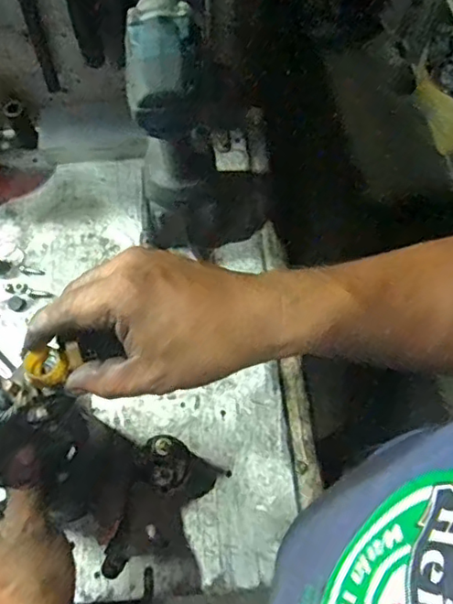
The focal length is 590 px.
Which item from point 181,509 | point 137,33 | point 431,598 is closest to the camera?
point 431,598

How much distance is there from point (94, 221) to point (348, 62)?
4.434 ft

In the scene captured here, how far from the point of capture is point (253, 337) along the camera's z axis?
346mm

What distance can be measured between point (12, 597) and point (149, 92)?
1.197 ft

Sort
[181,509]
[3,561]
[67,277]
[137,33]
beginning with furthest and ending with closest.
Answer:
[67,277]
[181,509]
[137,33]
[3,561]

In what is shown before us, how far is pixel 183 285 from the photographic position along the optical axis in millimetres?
338

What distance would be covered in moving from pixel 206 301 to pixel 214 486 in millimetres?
326

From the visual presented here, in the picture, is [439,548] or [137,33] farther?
[137,33]

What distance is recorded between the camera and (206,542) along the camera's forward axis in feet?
1.926

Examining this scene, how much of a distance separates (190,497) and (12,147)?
0.500 meters

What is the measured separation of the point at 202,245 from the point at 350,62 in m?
1.350

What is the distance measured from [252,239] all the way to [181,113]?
11.18 inches

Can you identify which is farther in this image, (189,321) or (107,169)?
(107,169)

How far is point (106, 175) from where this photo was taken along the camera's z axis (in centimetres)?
75.4

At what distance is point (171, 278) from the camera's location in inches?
13.36

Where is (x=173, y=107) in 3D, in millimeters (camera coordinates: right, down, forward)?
(-42, -153, 446)

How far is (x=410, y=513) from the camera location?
32.5 cm

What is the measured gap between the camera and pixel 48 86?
69.9cm

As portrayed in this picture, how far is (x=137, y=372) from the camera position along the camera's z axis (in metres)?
0.350

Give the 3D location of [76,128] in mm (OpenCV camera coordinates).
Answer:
(-203, -234, 758)

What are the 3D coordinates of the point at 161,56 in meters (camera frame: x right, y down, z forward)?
(-0.052, -0.195, 0.447)

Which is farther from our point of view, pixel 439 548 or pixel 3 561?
pixel 3 561

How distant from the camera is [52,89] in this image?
2.313ft
